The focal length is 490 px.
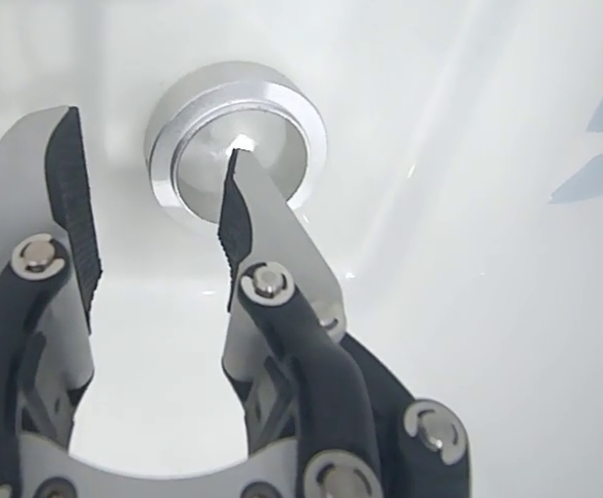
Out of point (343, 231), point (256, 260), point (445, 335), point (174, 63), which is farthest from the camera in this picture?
point (445, 335)

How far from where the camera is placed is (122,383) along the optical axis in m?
0.19

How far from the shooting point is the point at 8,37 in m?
0.10

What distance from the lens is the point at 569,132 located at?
18.5 cm

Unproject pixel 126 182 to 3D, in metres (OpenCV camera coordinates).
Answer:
(-0.050, -0.018, 0.136)

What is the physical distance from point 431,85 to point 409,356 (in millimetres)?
126

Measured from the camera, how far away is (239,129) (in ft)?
0.44

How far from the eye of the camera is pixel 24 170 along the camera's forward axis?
8.8 cm

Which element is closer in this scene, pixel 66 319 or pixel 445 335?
pixel 66 319

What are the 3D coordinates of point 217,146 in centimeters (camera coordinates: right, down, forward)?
(-2.2, -2.8, 13.6)

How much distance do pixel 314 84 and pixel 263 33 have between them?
22mm

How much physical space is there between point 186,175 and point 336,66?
0.05 meters

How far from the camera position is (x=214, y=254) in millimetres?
166

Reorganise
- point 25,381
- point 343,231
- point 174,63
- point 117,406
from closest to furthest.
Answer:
point 25,381 < point 174,63 < point 343,231 < point 117,406

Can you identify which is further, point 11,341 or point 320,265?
point 320,265

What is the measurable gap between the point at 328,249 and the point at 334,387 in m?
0.10

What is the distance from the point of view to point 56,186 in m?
0.09

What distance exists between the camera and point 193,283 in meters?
0.17

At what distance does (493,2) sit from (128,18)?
0.10 m

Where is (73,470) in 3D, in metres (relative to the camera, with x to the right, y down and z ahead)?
(-0.028, 0.029, 0.061)

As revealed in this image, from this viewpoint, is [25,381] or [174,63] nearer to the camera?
[25,381]

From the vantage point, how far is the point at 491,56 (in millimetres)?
153

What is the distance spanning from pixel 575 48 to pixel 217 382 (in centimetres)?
17.1
